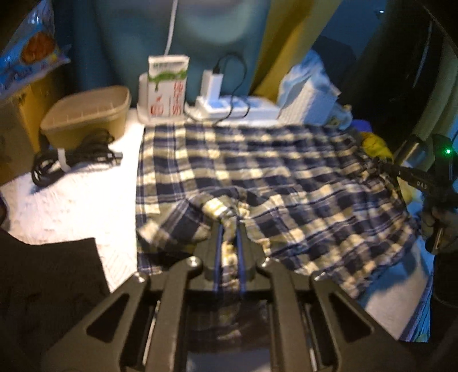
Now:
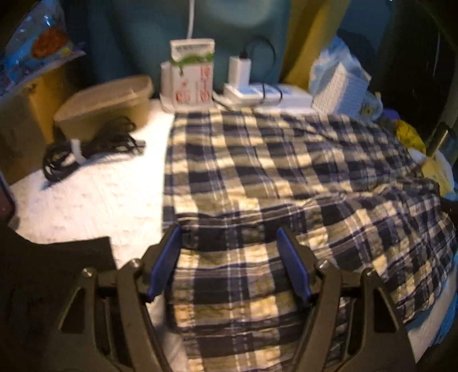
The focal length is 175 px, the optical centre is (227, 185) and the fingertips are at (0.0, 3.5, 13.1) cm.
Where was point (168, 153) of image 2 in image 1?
[139, 167]
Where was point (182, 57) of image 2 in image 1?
[157, 74]
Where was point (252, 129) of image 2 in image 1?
[211, 143]
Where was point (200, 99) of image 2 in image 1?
[172, 112]
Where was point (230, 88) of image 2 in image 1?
[201, 101]
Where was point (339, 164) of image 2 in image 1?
[289, 177]
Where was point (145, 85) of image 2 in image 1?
[123, 98]
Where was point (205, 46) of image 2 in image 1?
[179, 63]
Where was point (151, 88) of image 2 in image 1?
[129, 101]
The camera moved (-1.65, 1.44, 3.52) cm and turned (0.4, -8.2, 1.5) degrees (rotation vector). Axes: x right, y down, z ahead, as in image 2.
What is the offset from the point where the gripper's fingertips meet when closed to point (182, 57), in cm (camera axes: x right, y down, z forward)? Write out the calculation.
Match in image 1: (157, 74)
Lens distortion: too large to triangulate
Estimated depth ≈ 19.2 cm
Right of the camera ≈ -6.4 cm
Down from the camera ≈ -18.1 cm
From the fingertips = (right, down, depth) - fingertips = (-6.4, -18.1, 19.2) - (0.0, 3.5, 13.1) = (-6.4, -21.6, 6.1) cm
Between the fingers? no
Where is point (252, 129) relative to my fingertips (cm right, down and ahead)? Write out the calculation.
Match in image 1: (211, 143)
Lens distortion: too large to triangulate
Estimated depth ≈ 22.3 cm
Right of the camera ≈ 3.3 cm
Down from the camera ≈ -7.5 cm
From the fingertips = (right, down, depth) - fingertips = (3.3, -7.5, 22.3) - (0.0, 3.5, 13.1) = (3.3, -11.0, 9.2) cm
Between the fingers? no
